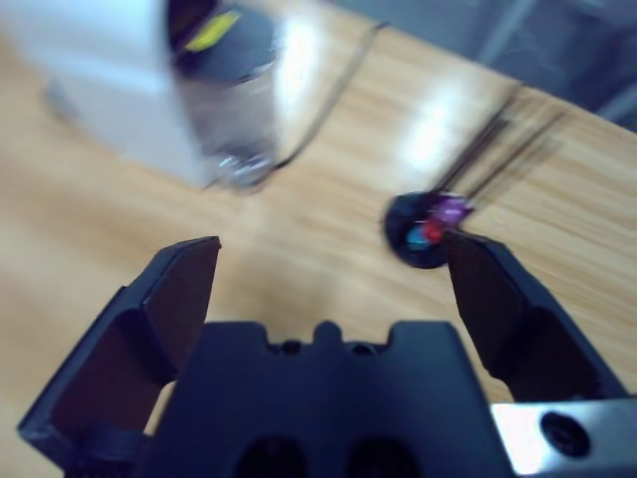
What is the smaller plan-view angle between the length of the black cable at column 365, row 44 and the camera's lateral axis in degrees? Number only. 61
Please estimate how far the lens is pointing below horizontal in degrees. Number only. 67
